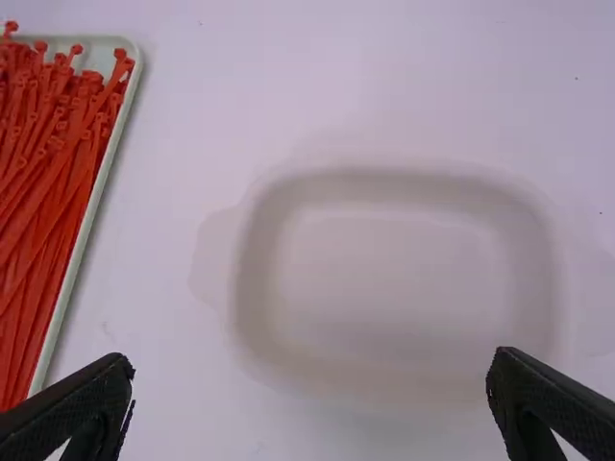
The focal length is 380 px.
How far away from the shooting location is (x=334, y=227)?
0.266m

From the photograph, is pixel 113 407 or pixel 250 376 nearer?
pixel 113 407

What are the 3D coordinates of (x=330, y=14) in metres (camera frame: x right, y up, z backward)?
(0.019, 0.193, -0.327)

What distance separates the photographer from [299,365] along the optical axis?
0.240m

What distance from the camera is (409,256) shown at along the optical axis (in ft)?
0.830

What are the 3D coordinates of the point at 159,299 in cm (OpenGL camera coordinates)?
(-10.8, -4.7, -27.3)

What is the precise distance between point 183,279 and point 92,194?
10.2cm

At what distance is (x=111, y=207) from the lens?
30.0 cm

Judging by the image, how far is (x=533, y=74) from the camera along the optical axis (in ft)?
0.925

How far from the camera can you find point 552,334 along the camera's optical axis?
0.200m

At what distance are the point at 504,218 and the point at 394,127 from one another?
10.4cm

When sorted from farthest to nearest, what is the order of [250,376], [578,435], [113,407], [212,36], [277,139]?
[212,36] → [277,139] → [250,376] → [113,407] → [578,435]

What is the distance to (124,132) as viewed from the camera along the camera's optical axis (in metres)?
0.320

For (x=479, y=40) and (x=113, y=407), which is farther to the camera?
(x=479, y=40)

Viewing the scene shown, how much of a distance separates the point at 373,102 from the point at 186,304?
208mm

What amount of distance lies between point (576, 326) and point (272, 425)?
0.198 metres

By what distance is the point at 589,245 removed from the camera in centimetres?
24.1
